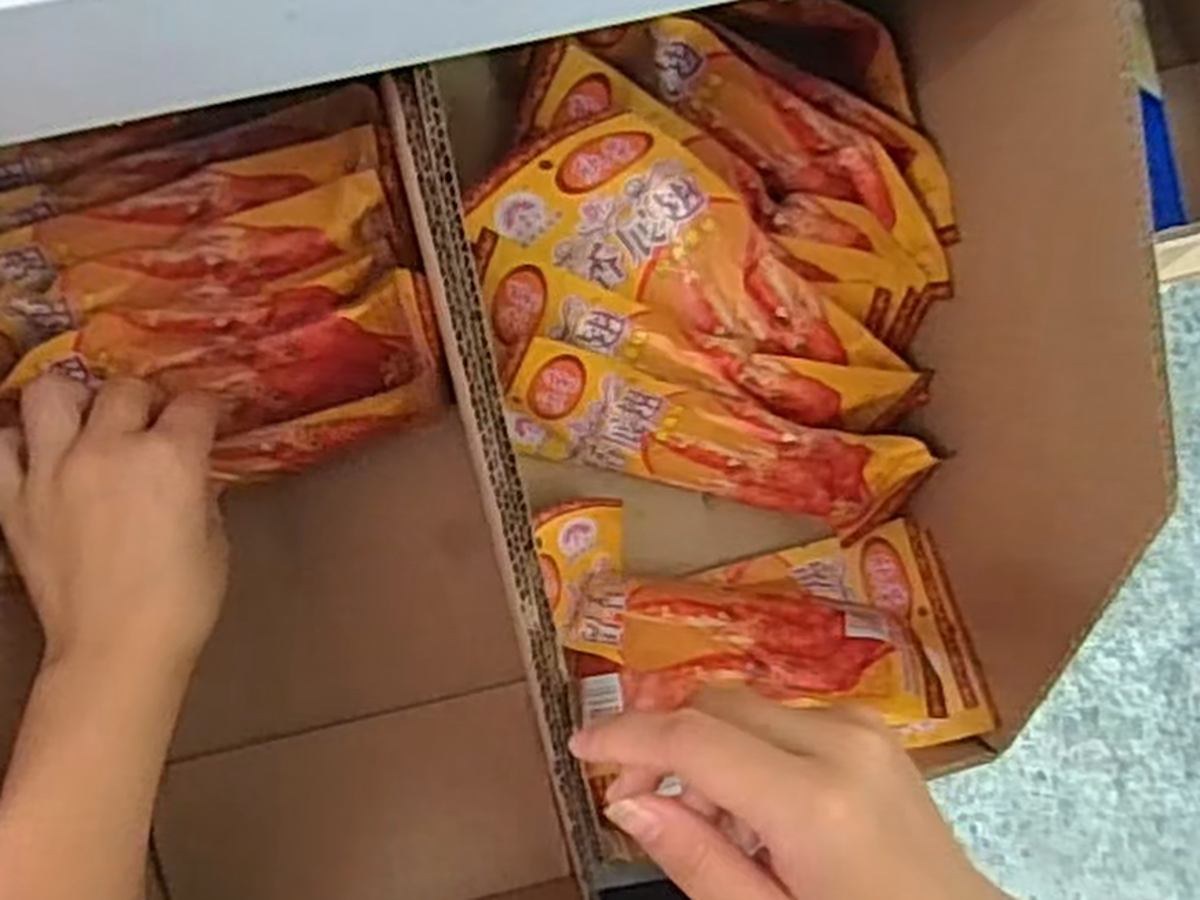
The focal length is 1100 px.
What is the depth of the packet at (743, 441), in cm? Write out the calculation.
Edge pixels: (507, 388), (912, 497)
Real size ≈ 19.4 cm
Apparent size = √((912 − 507)² + (497 − 388)²) = 419 px
Depth = focal length × real size ÷ apparent size = 1100 × 19.4 ÷ 419 = 50.9 cm
